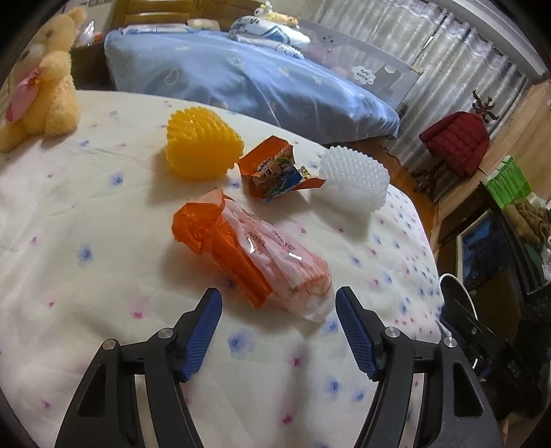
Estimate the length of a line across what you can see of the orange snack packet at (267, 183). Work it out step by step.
Actual size ~ 5.4 cm
Endpoints: (253, 197), (294, 159)
Size in pixels = sqrt((294 - 253)**2 + (197 - 159)**2) = 56 px
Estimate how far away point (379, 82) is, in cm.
133.6
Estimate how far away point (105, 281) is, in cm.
10.9
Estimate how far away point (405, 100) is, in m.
1.72
